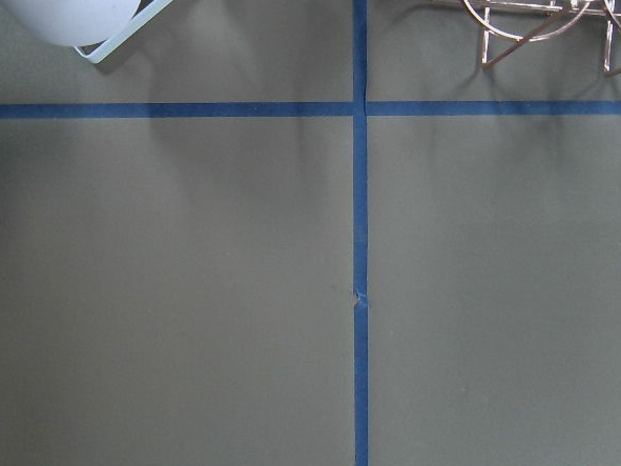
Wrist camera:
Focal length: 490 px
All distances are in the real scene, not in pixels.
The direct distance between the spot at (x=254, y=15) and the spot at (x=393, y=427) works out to three hundred nine millimetres.
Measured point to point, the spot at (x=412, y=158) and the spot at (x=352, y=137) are forty-five millimetres apart.
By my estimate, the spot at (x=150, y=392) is three hundred forty-nine millimetres from the camera.
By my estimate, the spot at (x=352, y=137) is three hundred forty-five millimetres from the camera.
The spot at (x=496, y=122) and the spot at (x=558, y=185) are sixty-four millimetres apart.
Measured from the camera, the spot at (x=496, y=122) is three hundred forty-nine millimetres away.
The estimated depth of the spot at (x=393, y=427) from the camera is three hundred fifty-seven millimetres.
